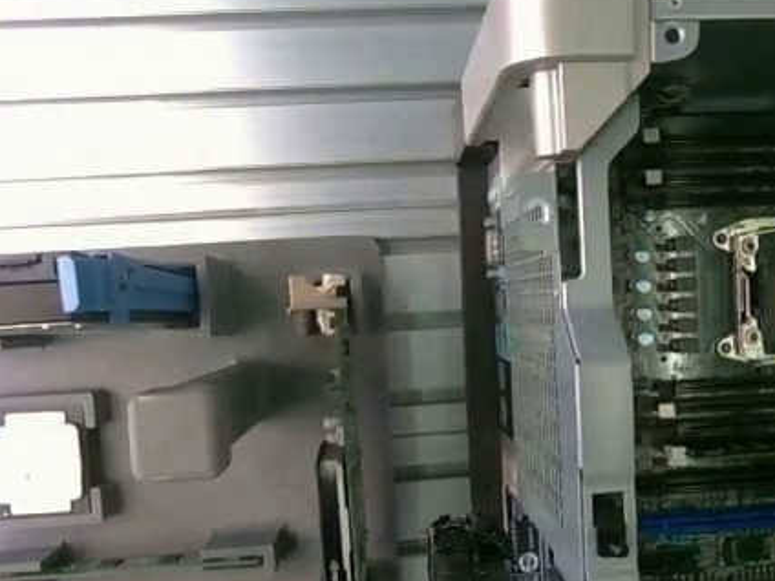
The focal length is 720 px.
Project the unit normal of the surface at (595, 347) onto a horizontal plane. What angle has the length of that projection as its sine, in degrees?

43°

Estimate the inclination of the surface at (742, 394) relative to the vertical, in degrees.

88°

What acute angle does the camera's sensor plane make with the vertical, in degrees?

88°

